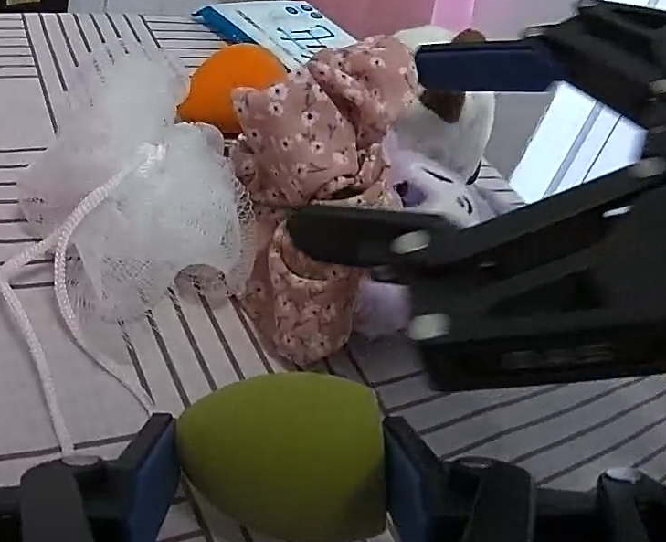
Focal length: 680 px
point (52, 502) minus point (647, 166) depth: -2.8 inches
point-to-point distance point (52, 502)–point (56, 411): 3.6 inches
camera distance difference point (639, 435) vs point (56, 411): 3.0 inches
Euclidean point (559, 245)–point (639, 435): 5.3 inches
